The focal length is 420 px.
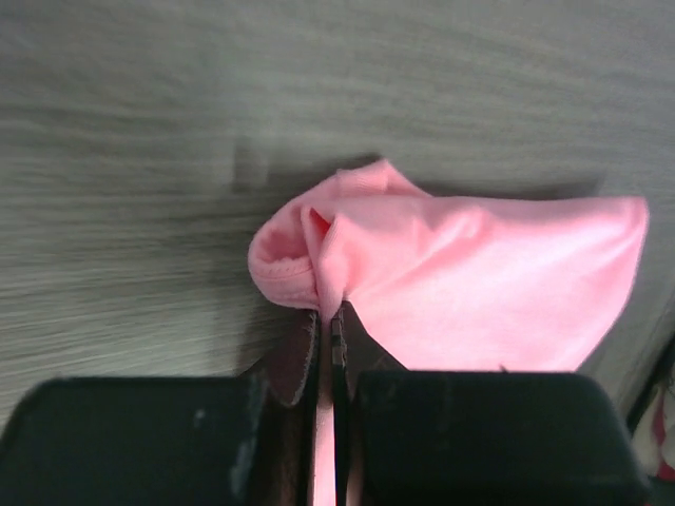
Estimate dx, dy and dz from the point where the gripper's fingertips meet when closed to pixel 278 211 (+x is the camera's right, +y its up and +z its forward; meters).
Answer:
(-0.016, 0.033, -0.013)

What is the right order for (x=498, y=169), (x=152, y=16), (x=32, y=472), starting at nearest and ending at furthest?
1. (x=32, y=472)
2. (x=152, y=16)
3. (x=498, y=169)

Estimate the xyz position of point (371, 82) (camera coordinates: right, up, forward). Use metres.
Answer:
(0.011, 0.059, 0.142)

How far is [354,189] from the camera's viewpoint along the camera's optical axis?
147 mm

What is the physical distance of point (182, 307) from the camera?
141 millimetres

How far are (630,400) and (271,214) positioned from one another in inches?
18.71

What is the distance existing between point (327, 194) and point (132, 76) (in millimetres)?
67

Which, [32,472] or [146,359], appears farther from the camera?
[146,359]

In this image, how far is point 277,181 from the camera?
0.458 ft

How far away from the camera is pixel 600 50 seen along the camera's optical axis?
0.192 meters

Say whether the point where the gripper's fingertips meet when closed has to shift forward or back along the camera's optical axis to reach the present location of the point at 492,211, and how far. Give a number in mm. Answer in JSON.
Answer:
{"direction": "forward", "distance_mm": 27}

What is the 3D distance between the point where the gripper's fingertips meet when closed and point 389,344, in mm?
44

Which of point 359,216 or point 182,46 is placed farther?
point 359,216

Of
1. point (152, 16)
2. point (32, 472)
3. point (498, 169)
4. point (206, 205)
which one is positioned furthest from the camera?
point (498, 169)

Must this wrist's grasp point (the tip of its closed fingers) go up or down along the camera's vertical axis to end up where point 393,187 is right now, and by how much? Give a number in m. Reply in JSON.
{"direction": "up", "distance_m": 0.044}

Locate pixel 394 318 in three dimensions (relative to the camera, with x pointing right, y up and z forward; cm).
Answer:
(2.4, -2.7, 17.4)

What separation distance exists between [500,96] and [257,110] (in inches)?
4.18

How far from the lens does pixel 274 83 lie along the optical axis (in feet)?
0.414

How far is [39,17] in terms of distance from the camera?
0.095 m

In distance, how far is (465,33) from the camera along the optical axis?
153 mm

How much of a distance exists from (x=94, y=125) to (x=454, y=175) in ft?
0.440

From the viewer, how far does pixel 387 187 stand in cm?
15.5

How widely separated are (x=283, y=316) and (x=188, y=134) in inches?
3.04

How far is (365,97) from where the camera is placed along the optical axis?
0.469ft

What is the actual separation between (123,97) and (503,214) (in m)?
0.149

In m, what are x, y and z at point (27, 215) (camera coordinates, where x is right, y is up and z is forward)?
(-0.082, 0.011, 0.109)

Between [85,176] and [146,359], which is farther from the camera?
[146,359]
